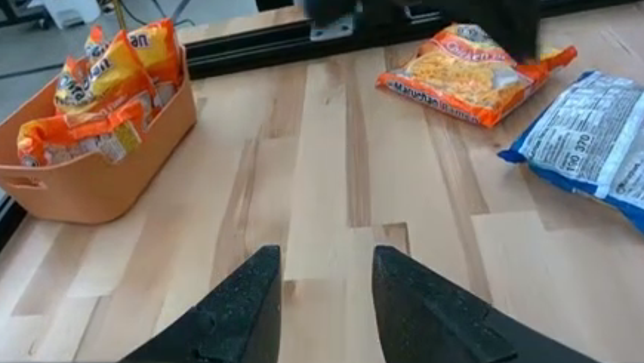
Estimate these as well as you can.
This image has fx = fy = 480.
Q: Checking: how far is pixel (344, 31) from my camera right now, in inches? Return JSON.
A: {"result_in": 22.0}
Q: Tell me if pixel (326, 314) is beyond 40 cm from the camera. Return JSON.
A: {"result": false}
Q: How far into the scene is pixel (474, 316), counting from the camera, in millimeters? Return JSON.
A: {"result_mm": 73}
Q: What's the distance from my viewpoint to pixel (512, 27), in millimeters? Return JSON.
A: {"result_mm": 260}
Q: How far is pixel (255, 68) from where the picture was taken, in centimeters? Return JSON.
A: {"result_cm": 57.6}
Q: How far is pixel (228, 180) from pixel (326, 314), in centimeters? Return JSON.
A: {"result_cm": 17.3}
